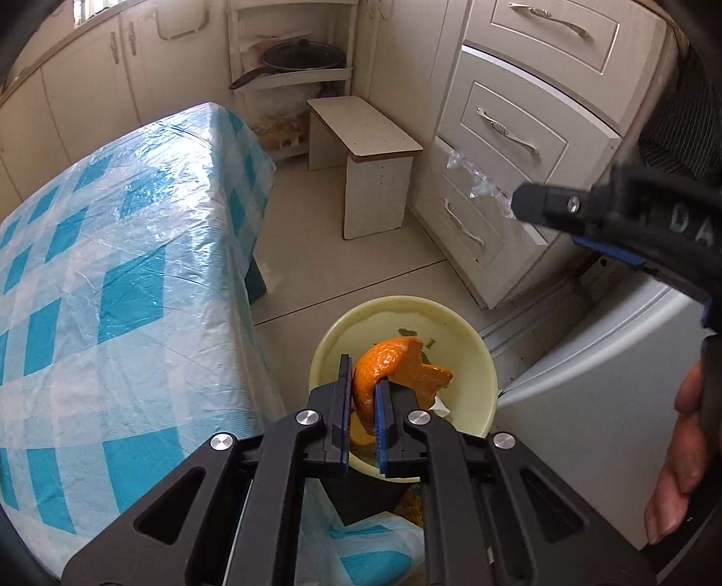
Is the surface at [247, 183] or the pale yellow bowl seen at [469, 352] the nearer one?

the pale yellow bowl seen at [469, 352]

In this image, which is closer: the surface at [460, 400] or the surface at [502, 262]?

the surface at [460, 400]

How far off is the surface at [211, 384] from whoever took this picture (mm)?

104 millimetres

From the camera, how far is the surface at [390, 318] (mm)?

368 millimetres

